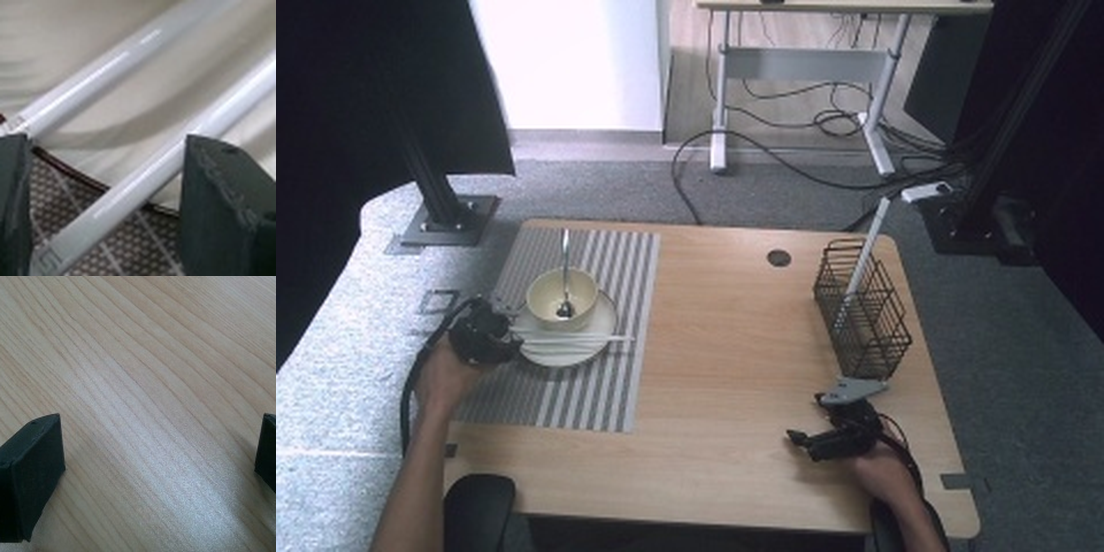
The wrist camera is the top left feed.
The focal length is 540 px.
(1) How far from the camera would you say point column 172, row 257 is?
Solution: 13.9 cm.
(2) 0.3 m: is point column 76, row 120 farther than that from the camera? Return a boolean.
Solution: False
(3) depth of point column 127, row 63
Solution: 14.1 cm.
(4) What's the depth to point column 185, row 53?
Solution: 14.8 cm.
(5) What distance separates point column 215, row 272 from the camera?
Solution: 8.7 cm.
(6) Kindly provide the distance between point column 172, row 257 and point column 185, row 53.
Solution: 5.4 cm.
